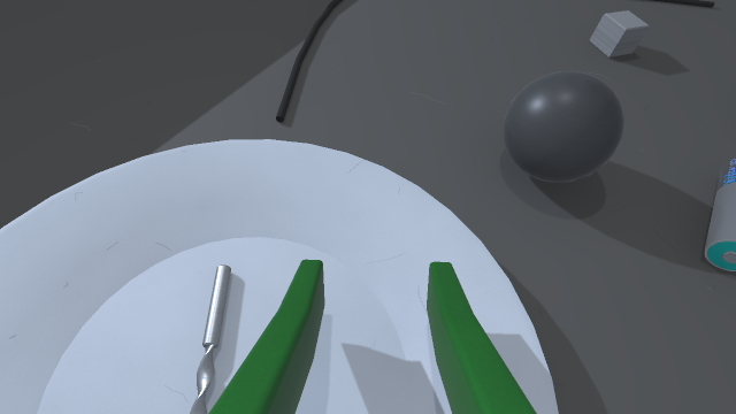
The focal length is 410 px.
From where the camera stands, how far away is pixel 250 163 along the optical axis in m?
0.198

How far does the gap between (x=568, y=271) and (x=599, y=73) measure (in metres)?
0.181

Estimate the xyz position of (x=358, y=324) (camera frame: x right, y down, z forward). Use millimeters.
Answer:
(-4, 48, 166)

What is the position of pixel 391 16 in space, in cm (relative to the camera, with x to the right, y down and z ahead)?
(1.9, -15.1, 32.2)

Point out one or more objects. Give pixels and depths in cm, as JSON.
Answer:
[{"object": "plate", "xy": [257, 214], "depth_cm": 19.0}, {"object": "block", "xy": [619, 33], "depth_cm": 29.6}]

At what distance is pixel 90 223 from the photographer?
173 mm

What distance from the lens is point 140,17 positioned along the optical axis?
293 mm

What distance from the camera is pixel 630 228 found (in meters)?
0.212

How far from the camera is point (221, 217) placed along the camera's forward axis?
18.7cm

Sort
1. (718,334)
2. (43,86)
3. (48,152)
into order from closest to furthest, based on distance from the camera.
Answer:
(718,334) < (48,152) < (43,86)

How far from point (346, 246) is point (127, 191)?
10.2 cm

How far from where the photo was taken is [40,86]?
24.2 centimetres

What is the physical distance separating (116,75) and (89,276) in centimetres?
14.8

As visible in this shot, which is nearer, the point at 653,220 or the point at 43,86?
the point at 653,220

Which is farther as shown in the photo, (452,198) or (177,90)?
(177,90)

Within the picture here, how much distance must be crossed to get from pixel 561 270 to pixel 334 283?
109 mm

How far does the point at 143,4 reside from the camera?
0.305 meters

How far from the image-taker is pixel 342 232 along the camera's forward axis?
0.614 feet
